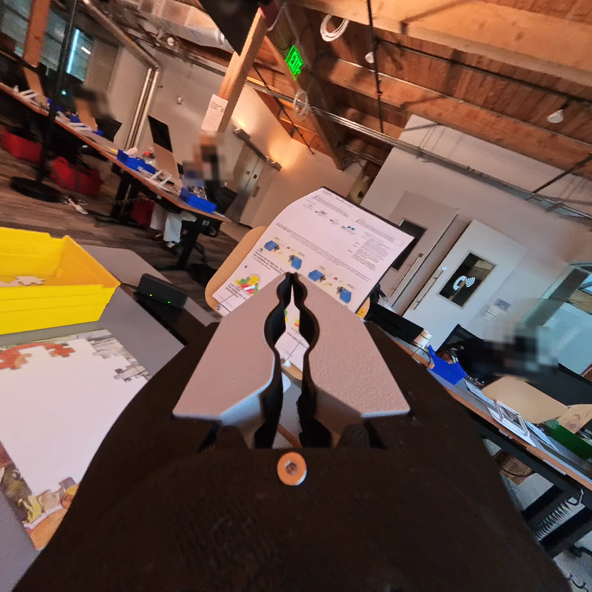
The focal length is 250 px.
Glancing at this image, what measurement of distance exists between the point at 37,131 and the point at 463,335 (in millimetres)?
5559

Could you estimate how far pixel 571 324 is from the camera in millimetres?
3207

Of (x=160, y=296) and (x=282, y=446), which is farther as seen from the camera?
(x=160, y=296)

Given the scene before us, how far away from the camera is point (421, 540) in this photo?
41 millimetres

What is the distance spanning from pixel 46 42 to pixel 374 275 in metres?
8.403

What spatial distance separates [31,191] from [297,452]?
3.619 m

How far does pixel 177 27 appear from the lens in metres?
3.761

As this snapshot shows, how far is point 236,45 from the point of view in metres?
2.870

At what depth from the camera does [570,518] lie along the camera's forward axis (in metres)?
1.569

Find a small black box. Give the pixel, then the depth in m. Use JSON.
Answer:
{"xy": [162, 291], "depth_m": 0.703}

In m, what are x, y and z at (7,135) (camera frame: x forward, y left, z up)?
(3.093, 3.592, 1.995)

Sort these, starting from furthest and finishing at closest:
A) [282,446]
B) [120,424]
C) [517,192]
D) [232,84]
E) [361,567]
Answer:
[517,192] > [232,84] > [282,446] > [120,424] > [361,567]

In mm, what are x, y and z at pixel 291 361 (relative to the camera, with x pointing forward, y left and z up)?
(502, 8, -132)

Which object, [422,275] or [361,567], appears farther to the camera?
[422,275]

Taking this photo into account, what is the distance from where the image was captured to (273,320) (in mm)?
100

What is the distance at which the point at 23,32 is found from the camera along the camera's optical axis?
463.9 cm

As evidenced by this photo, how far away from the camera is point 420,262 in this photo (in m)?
4.011

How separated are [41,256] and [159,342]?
315 millimetres
